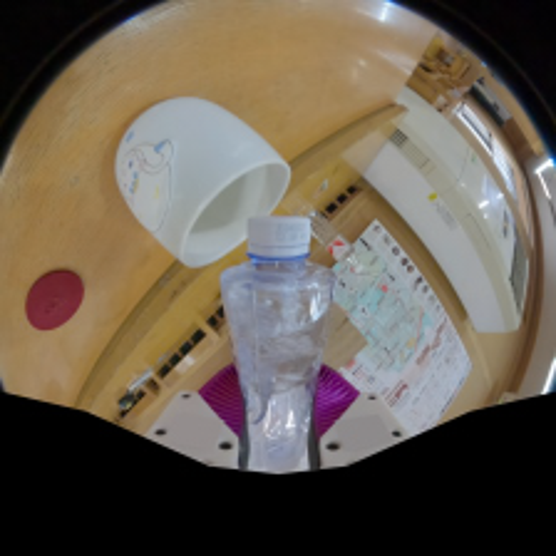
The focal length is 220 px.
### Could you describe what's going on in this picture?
A wide, fisheye-style view shows a clear plastic bottle with a white cap at the gripper, in front of some purple ribbed parts. Behind it, a white cup with a cartoon drawing and a dark red disc are on a light wooden surface. A printed sheet and a large white appliance-like unit are off to the right.

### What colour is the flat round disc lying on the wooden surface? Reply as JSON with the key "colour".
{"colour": "dark red"}

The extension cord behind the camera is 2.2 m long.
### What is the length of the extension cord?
2.2 m

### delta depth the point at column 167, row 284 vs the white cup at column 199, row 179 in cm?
Roughly 22.5 cm

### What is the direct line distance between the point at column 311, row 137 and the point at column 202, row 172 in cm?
Roughly 31.5 cm

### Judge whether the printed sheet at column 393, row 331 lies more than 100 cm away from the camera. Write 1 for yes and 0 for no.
0

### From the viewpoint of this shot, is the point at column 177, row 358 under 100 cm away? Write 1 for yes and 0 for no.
1

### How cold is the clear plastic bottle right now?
Can't tell from the photo.

